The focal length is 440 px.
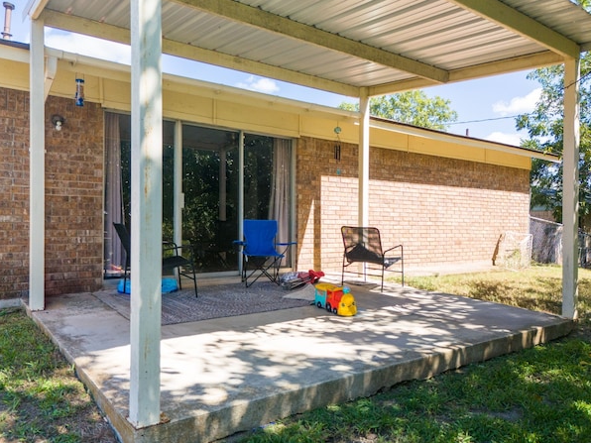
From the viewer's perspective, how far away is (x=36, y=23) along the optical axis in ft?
14.7

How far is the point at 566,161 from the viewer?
4.76 m

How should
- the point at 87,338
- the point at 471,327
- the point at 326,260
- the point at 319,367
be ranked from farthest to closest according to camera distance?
the point at 326,260 → the point at 471,327 → the point at 87,338 → the point at 319,367

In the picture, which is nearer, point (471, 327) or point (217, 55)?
point (471, 327)

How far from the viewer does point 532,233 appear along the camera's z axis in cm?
1270

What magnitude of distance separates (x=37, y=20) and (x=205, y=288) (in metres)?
3.51

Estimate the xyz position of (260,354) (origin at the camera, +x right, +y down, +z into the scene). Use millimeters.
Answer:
(-253, 957, 3192)

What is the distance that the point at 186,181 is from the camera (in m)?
6.27

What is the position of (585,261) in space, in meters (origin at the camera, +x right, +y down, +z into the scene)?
(8.67, 1.19, 13.21)

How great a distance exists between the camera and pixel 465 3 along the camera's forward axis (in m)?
3.84

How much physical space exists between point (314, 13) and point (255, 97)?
5.40 ft

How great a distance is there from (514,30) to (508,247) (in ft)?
25.5

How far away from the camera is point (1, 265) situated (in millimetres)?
4944

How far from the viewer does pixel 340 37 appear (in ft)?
17.0

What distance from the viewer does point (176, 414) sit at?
2.18 metres

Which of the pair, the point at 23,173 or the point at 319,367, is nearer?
the point at 319,367

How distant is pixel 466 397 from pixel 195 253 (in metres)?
4.43

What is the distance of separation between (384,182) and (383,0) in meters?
4.49

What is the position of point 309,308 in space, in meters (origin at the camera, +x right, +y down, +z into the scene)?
(0.16, 0.95, 4.82)

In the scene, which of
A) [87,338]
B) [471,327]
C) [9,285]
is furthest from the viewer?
[9,285]

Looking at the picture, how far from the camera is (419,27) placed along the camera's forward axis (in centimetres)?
481

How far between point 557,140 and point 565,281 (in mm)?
13758

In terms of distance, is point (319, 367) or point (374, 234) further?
point (374, 234)
